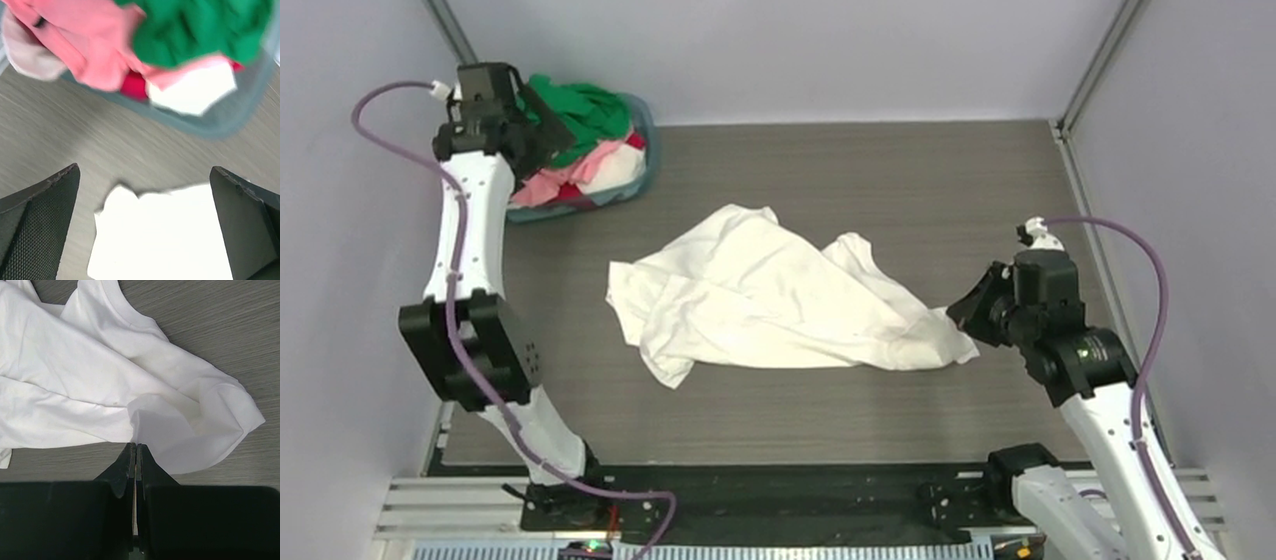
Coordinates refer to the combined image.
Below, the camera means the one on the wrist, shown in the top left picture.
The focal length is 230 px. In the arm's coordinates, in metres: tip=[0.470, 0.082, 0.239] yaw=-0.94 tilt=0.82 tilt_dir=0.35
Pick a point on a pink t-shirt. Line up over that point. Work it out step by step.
Pink t-shirt: pixel (81, 35)
Spot straight below the gripper: (107, 140)
Offset right in the picture: about -0.037 m
Offset up in the picture: about 0.120 m
Picture right, in the arm's axes = (cos(yaw), sin(yaw)) = (cos(-0.94), sin(-0.94)) = (0.590, -0.808)
Picture up, in the arm's axes = (-sin(yaw), cos(yaw)) = (0.808, 0.590)
Move = offset right * picture right + offset up * picture up = -0.037 * (0.590, -0.808) + 0.120 * (0.808, 0.590) = (0.075, 0.101) m
Goal = tip + move = (0.470, 0.082) + (0.075, 0.101) = (0.545, 0.183) m
Length of the move = sqrt(0.075^2 + 0.101^2) = 0.126 m
Lined up already (within 0.02 m)? 0.126 >= 0.02, so no
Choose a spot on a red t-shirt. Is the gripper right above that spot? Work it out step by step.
Red t-shirt: pixel (134, 87)
Spot straight below the gripper: (107, 140)
Offset right in the picture: about 0.033 m
Offset up in the picture: about 0.075 m
Picture right, in the arm's axes = (cos(yaw), sin(yaw)) = (cos(-0.94), sin(-0.94)) = (0.590, -0.808)
Picture up, in the arm's axes = (-sin(yaw), cos(yaw)) = (0.808, 0.590)
Move = offset right * picture right + offset up * picture up = 0.033 * (0.590, -0.808) + 0.075 * (0.808, 0.590) = (0.080, 0.018) m
Goal = tip + move = (0.470, 0.082) + (0.080, 0.018) = (0.550, 0.100) m
Length of the move = sqrt(0.080^2 + 0.018^2) = 0.082 m
Lined up (within 0.02 m)? 0.082 >= 0.02, so no
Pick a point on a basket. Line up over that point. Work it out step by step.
Basket: pixel (239, 116)
Spot straight below the gripper: (107, 140)
Offset right in the picture: about 0.246 m
Offset up in the picture: about 0.038 m
Picture right, in the arm's axes = (cos(yaw), sin(yaw)) = (cos(-0.94), sin(-0.94)) = (0.590, -0.808)
Picture up, in the arm's axes = (-sin(yaw), cos(yaw)) = (0.808, 0.590)
Move = offset right * picture right + offset up * picture up = 0.246 * (0.590, -0.808) + 0.038 * (0.808, 0.590) = (0.176, -0.176) m
Goal = tip + move = (0.470, 0.082) + (0.176, -0.176) = (0.646, -0.094) m
Length of the move = sqrt(0.176^2 + (-0.176)^2) = 0.249 m
Lined up already (within 0.02 m)? 0.249 >= 0.02, so no
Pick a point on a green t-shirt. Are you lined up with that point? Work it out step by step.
Green t-shirt: pixel (198, 29)
Spot straight below the gripper: (107, 140)
Offset right in the picture: about 0.063 m
Offset up in the picture: about 0.114 m
Picture right, in the arm's axes = (cos(yaw), sin(yaw)) = (cos(-0.94), sin(-0.94)) = (0.590, -0.808)
Picture up, in the arm's axes = (-sin(yaw), cos(yaw)) = (0.808, 0.590)
Move = offset right * picture right + offset up * picture up = 0.063 * (0.590, -0.808) + 0.114 * (0.808, 0.590) = (0.129, 0.016) m
Goal = tip + move = (0.470, 0.082) + (0.129, 0.016) = (0.599, 0.098) m
Length of the move = sqrt(0.129^2 + 0.016^2) = 0.130 m
Lined up (within 0.02 m)? 0.130 >= 0.02, so no
